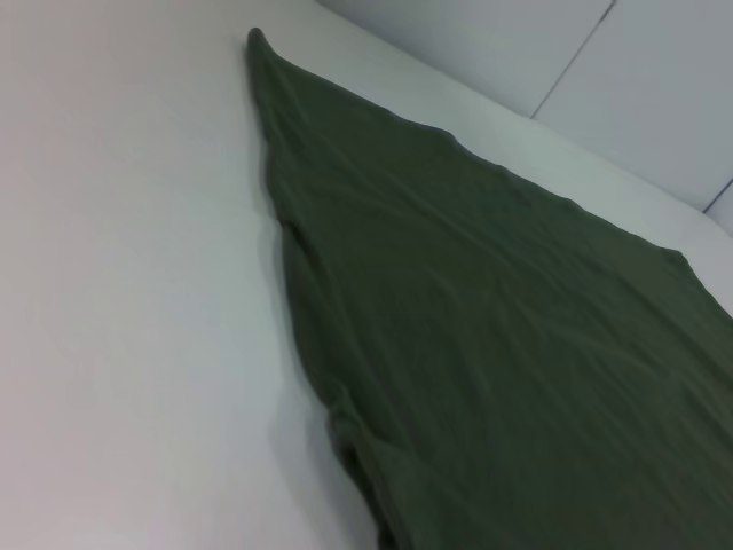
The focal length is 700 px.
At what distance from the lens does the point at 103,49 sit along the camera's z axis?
0.415 meters

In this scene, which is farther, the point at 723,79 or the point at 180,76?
the point at 723,79

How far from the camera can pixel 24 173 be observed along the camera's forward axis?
280 millimetres

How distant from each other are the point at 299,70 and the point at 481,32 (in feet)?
1.385

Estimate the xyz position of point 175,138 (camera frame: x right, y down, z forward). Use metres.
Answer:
(-0.098, -0.076, 0.375)

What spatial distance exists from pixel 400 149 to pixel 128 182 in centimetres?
28.1

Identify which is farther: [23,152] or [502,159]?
[502,159]

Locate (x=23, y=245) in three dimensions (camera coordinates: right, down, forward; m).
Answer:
(-0.117, -0.012, 0.247)

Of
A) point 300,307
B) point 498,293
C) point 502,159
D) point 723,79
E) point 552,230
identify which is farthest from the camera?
point 723,79

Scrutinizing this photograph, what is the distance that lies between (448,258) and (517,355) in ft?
0.277

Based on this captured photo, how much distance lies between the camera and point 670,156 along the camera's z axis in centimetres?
108.4

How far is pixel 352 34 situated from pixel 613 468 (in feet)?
2.009

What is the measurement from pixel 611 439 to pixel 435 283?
122 millimetres

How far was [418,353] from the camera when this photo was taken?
0.327m

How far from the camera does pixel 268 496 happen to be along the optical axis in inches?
8.44

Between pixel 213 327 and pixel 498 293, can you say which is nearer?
pixel 213 327

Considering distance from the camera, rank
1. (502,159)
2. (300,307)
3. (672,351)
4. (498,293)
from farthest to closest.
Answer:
(502,159), (672,351), (498,293), (300,307)

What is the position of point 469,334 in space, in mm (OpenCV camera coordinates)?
(58, 29, 369)

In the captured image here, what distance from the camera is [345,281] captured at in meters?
0.342

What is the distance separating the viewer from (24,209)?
0.864 ft

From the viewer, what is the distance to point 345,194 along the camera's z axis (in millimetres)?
429

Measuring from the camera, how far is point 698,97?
1031mm

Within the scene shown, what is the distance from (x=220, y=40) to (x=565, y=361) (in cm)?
35.2
